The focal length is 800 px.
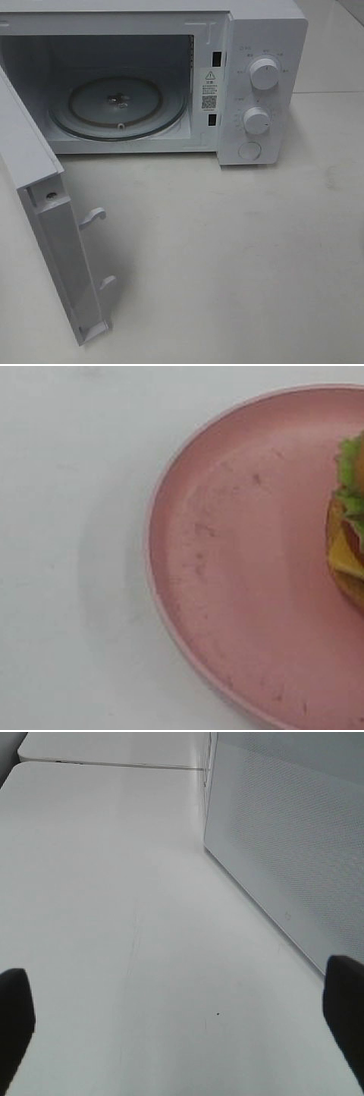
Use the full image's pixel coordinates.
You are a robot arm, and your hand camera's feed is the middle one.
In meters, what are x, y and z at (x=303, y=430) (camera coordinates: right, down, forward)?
(0.068, -0.065, 0.441)

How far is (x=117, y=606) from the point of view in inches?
15.56

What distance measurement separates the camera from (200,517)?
1.357 ft

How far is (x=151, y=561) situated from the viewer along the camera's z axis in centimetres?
37.6

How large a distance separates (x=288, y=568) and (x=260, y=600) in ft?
0.075

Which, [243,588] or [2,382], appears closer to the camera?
[243,588]

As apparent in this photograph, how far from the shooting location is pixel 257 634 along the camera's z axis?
1.242 ft

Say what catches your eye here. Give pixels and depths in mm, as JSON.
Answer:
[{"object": "round pink plate", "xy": [248, 578], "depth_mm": 395}]

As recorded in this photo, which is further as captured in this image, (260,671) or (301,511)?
(301,511)

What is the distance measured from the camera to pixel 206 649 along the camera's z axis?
373mm

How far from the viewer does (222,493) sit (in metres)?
0.422

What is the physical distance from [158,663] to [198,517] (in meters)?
0.080

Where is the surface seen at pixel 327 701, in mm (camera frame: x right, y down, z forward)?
(64, 67, 360)

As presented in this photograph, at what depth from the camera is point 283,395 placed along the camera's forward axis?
43.3 centimetres

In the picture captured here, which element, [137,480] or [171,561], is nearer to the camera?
[171,561]

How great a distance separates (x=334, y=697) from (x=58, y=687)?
4.89 inches

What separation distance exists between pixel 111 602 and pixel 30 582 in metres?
0.043

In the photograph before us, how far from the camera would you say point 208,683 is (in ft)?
1.180
